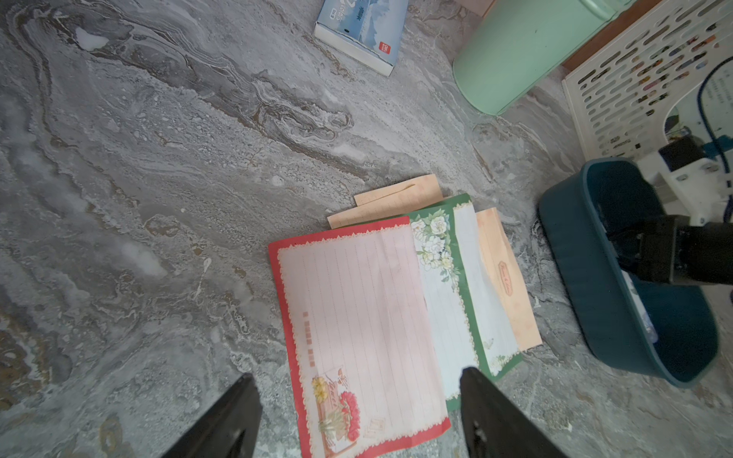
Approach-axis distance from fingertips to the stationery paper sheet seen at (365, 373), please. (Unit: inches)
3.1 in
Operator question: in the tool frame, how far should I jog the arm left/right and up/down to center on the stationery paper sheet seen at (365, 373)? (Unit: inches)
right by 0.2 in and down by 4.1 in
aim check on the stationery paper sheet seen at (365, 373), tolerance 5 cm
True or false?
false
